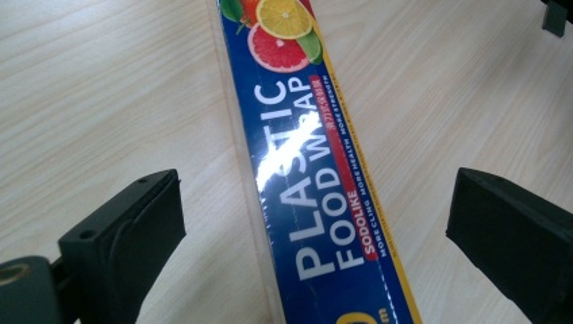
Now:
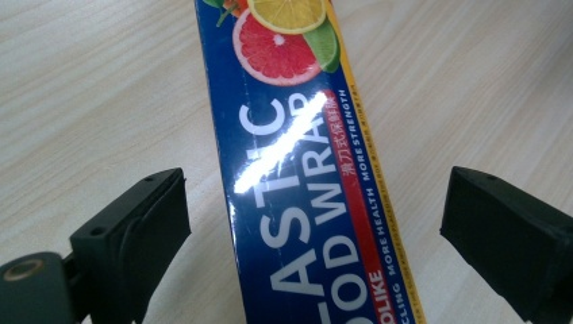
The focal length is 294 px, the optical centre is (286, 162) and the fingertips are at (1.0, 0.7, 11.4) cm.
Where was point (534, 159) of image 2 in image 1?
[480, 142]
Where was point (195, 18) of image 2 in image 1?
[213, 32]
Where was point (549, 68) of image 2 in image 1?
[489, 73]
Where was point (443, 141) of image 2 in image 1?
[407, 127]
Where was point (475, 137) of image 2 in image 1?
[432, 124]
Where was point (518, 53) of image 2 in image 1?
[464, 62]
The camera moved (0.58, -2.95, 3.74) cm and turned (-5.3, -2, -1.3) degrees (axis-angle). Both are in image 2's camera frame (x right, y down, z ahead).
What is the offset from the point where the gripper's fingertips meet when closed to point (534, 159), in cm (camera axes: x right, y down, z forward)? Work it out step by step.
Same point in image 1: (480, 142)
Lens distortion: small
Corrected for the turn = (480, 142) rotated by (5.3, 2, 1.3) degrees = (498, 118)
Shift in y = 118 − 159 = -41 px
Pixels from centre = 118 − 162 = -44 px
Depth = (focal length × move down − pixels from centre × move ahead) ÷ shift = (294 × (-2.95) − (-44) × 3.74) ÷ (-41) = (-867.3 − (-164.56)) ÷ (-41) = -702.74 ÷ (-41) = 17.1 cm
Right of the camera ≈ 14.6 cm
Down from the camera ≈ -0.1 cm
From the fingertips = (right, down, depth) − fingertips = (14.6, -0.1, 17.1) − (1.0, 0.7, 11.4) = (13.6, -0.8, 5.7) cm
Between the fingers? no
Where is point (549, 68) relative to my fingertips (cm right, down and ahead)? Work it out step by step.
Same point in image 1: (489, 73)
Lens distortion: small
Corrected for the turn = (489, 73) rotated by (5.3, 2, 1.3) degrees = (514, 45)
Shift in x = 514 − 549 = -35 px
Pixels from centre = 514 − 286 = 228 px
Depth = (focal length × move right − pixels from centre × move ahead) ÷ shift = (294 × 0.58 − 228 × 3.74) ÷ (-35) = (170.52 − 852.72) ÷ (-35) = -682.2 ÷ (-35) = 19.5 cm
Right of the camera ≈ 17.6 cm
Down from the camera ≈ -6.3 cm
From the fingertips = (right, down, depth) − fingertips = (17.6, -6.3, 19.5) − (1.0, 0.7, 11.4) = (16.6, -7.0, 8.1) cm
Between the fingers? no
